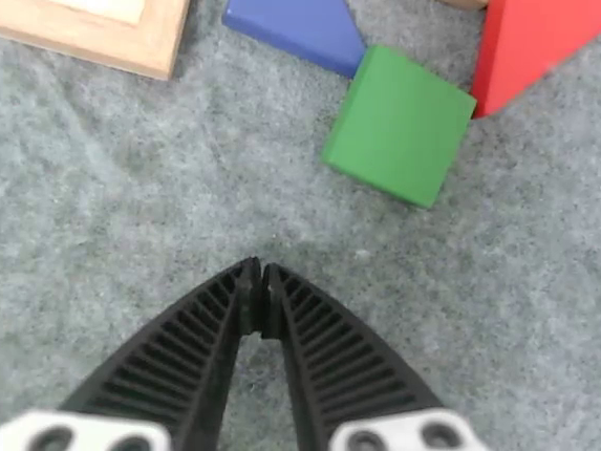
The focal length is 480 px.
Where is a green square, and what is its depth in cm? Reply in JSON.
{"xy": [399, 130], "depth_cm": 12.9}
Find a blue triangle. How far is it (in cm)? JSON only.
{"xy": [286, 4], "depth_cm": 13.5}
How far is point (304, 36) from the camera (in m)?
0.136
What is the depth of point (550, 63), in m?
0.143
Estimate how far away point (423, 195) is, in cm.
13.0
